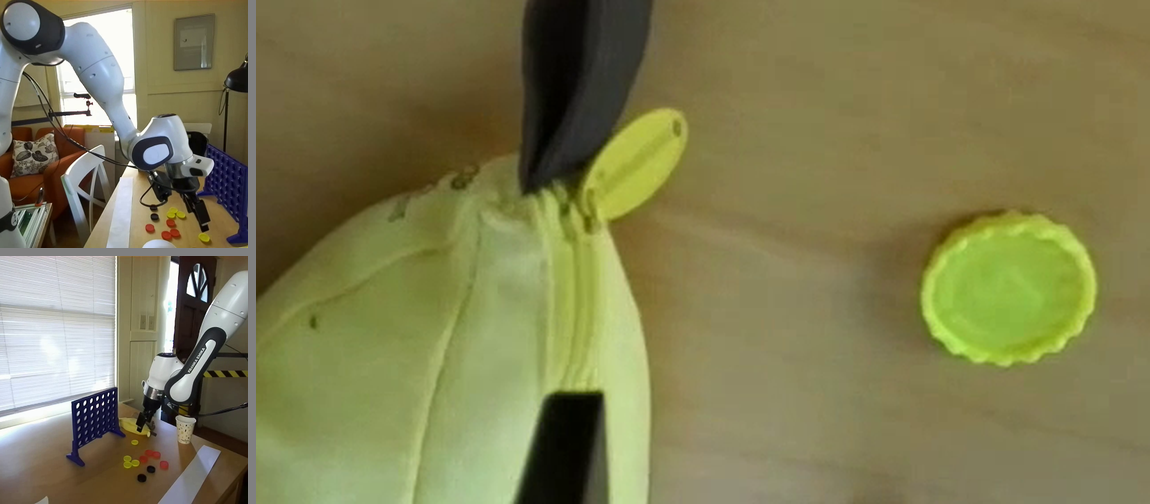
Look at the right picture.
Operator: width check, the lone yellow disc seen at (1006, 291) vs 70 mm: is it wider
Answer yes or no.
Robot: No
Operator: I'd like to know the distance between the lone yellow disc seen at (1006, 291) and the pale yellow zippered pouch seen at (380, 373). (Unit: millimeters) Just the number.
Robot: 115
